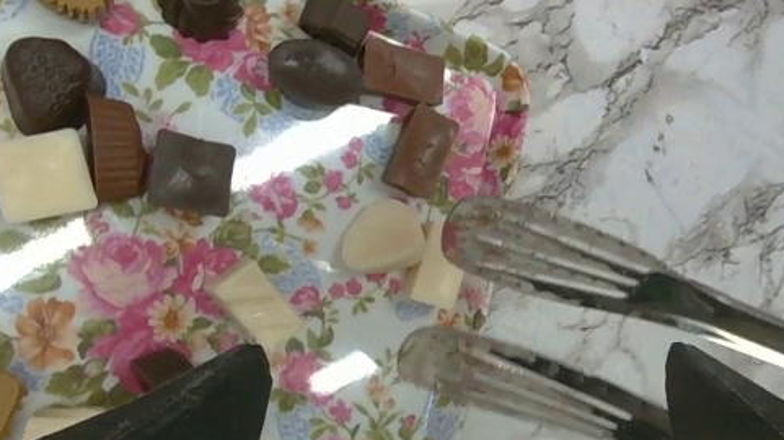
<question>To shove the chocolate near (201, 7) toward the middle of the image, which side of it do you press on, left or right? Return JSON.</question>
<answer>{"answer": "left"}</answer>
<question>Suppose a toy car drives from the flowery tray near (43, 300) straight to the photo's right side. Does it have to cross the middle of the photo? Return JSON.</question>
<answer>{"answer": "yes"}</answer>
